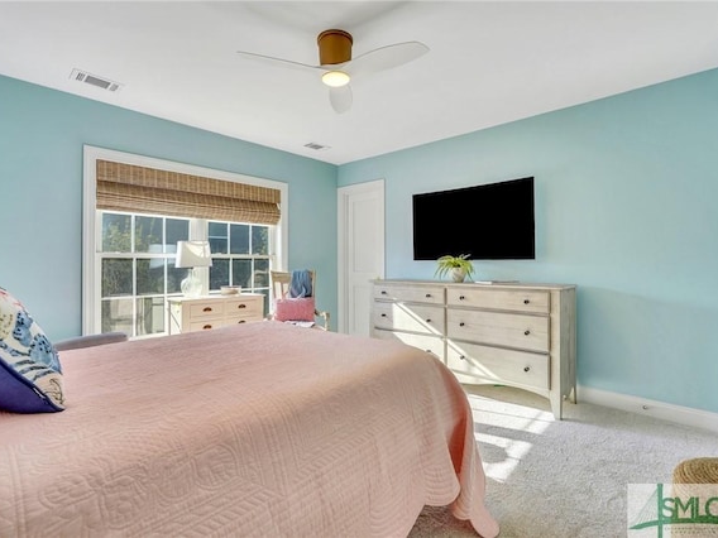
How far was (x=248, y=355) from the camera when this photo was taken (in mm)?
1658

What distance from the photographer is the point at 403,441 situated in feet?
4.58

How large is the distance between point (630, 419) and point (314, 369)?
2.75 m

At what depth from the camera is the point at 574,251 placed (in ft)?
10.8

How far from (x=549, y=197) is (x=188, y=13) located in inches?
124

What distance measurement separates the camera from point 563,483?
1.99 meters

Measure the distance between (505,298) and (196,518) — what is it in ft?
9.18

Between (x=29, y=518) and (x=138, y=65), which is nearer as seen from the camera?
(x=29, y=518)

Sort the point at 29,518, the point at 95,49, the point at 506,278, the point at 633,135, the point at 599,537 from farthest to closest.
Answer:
the point at 506,278
the point at 633,135
the point at 95,49
the point at 599,537
the point at 29,518

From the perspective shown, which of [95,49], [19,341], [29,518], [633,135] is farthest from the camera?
[633,135]

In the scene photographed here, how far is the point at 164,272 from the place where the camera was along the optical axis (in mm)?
3612

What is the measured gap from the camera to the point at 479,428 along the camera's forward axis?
268cm

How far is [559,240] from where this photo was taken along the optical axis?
3368mm

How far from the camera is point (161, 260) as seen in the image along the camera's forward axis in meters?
3.59

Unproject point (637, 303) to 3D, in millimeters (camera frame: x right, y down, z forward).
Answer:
(2245, 280, 2967)

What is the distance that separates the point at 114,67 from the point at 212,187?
142cm

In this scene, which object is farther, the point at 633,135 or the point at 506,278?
the point at 506,278

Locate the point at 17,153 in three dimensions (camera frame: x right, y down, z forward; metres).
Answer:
(-2.56, -0.87, 2.67)

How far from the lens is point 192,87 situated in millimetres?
2826

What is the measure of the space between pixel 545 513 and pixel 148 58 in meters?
3.52

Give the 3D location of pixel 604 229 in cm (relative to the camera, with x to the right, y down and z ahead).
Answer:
(208, -34, 312)

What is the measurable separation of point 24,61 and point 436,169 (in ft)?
11.9
